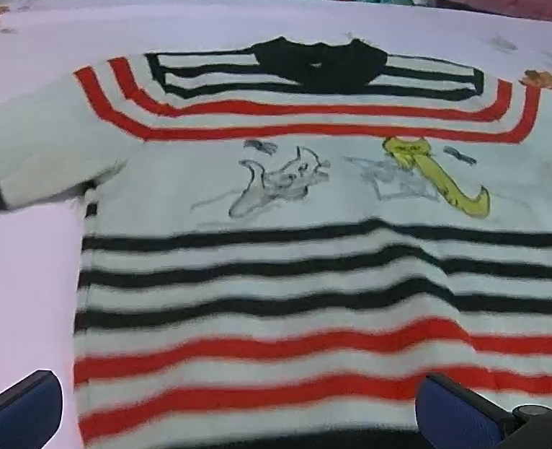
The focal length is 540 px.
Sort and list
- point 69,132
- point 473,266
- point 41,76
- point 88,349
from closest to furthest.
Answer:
point 88,349
point 473,266
point 69,132
point 41,76

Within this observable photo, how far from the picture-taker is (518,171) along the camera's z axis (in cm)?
47.7

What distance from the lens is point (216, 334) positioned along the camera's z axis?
31.8 centimetres

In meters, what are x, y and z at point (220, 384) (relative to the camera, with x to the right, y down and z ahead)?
(-0.031, 0.090, 0.293)

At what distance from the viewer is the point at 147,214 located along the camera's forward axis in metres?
0.389

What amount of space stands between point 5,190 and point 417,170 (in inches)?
13.65

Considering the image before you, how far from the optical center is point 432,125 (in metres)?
0.522

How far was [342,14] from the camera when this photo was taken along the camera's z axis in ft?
2.357

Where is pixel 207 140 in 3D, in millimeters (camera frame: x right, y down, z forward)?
(-59, -73, 462)

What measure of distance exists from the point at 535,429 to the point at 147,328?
10.39 inches

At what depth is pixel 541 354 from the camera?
0.330 meters

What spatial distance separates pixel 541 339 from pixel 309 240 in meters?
0.182

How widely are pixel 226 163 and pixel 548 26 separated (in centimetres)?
67.9

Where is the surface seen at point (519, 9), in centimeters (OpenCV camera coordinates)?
(60.0, -52.8, 114.6)

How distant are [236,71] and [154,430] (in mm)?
400

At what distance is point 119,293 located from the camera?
33.4 cm

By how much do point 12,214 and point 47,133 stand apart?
102mm

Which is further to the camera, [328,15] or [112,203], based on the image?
[328,15]

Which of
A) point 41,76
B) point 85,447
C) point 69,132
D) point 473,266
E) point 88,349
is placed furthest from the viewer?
point 41,76

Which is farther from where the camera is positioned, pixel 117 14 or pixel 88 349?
pixel 117 14

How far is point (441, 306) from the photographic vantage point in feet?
1.102

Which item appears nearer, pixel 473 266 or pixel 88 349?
pixel 88 349

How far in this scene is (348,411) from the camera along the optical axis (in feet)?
0.943
